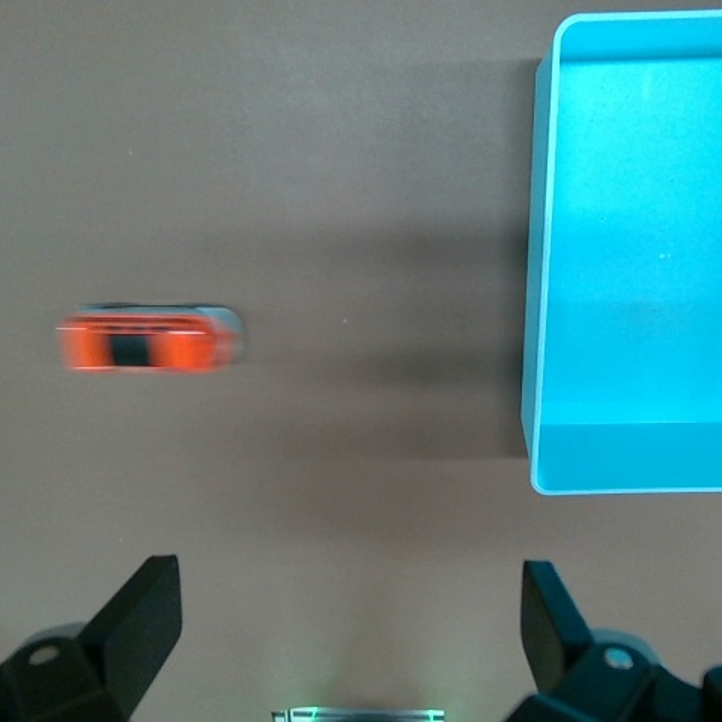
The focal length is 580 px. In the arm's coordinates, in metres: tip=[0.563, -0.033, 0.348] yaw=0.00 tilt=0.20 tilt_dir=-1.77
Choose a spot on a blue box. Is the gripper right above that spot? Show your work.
Blue box: pixel (700, 304)
Where the gripper would land: (393, 305)
Gap right in the picture ~ 0.257 m
Gap up in the picture ~ 0.000 m
Picture right, in the arm's axes = (cos(yaw), sin(yaw)) = (cos(0.00), sin(0.00)) = (1.000, 0.000)
Picture up, in the arm's axes = (-sin(yaw), cos(yaw)) = (0.000, 1.000)
Move = gap right * picture right + gap up * picture up = 0.257 * (1.000, 0.000) + 0.000 * (0.000, 1.000) = (0.257, 0.000) m
Goal = tip + move = (0.563, -0.033) + (0.257, 0.000) = (0.820, -0.033) m
Distance to move = sqrt(0.257**2 + 0.000**2) = 0.257 m
Lined up (within 0.02 m)? 0.257 >= 0.02, so no
